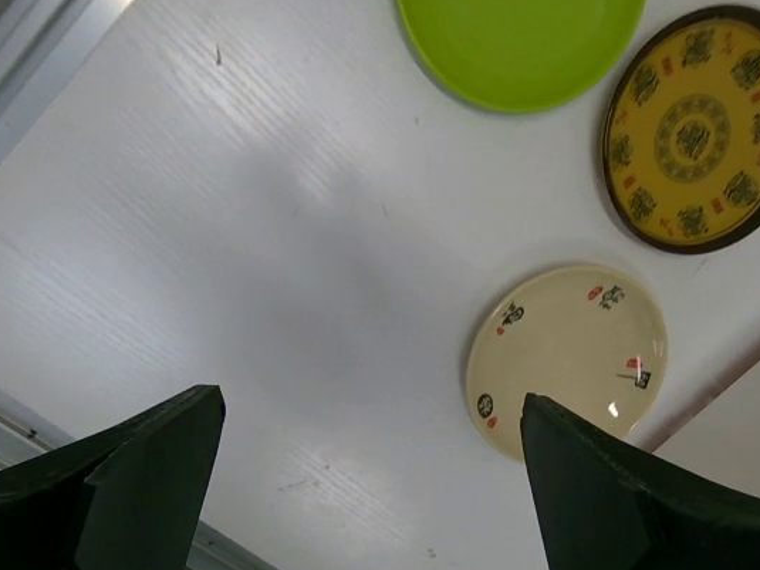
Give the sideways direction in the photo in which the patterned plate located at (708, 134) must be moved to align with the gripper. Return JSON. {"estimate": "left"}
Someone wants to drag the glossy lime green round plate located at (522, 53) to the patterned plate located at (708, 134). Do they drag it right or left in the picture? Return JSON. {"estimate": "right"}
